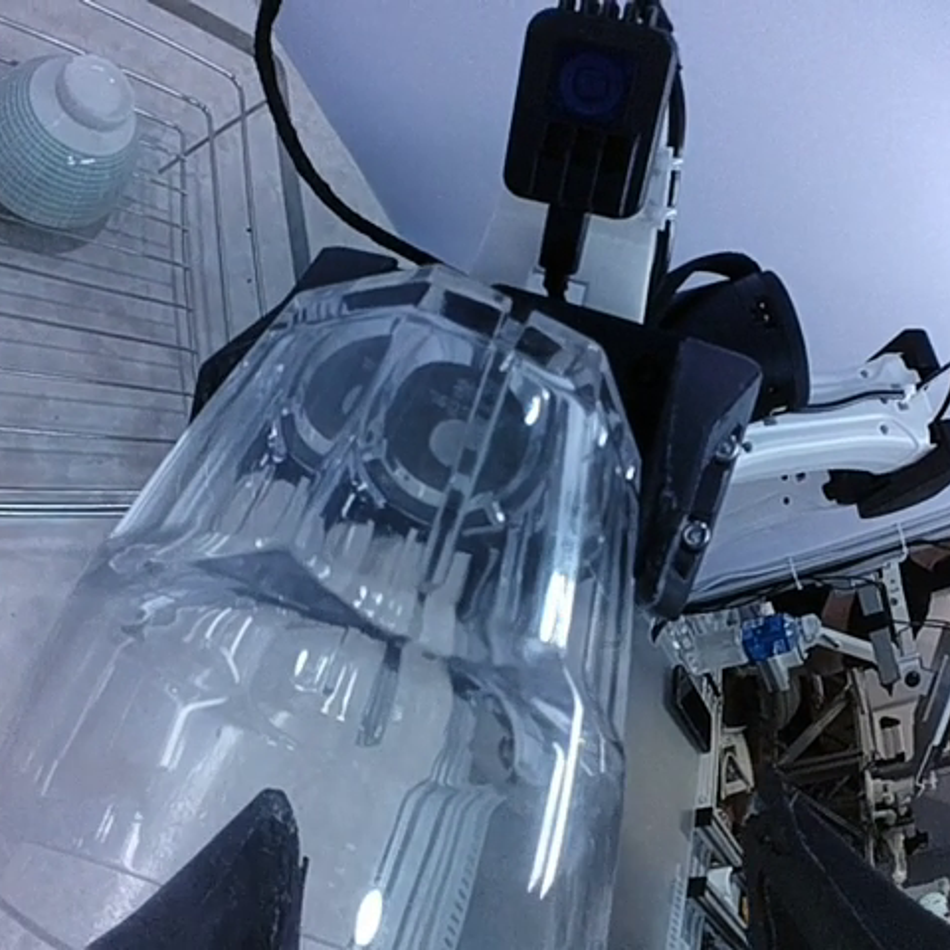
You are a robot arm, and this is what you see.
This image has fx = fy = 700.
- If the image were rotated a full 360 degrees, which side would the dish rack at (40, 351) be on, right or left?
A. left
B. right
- A.
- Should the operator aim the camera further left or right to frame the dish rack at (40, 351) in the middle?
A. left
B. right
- A.
